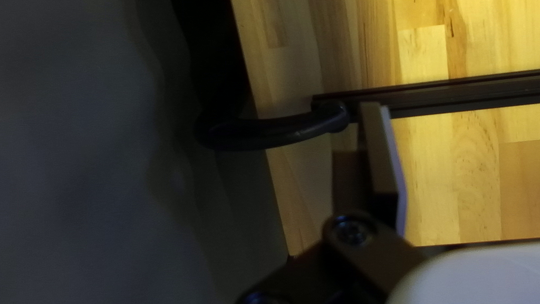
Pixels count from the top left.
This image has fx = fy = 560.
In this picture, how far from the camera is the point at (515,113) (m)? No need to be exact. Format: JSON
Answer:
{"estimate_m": 0.41}
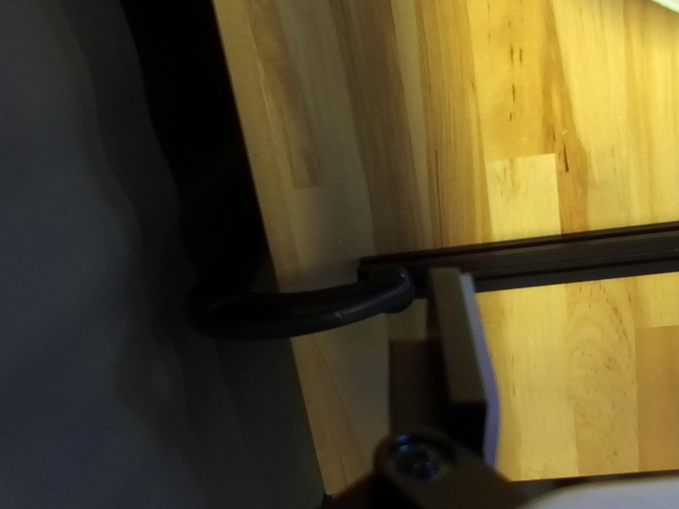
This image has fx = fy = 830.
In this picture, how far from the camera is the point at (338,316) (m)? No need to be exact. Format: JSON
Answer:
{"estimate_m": 0.39}
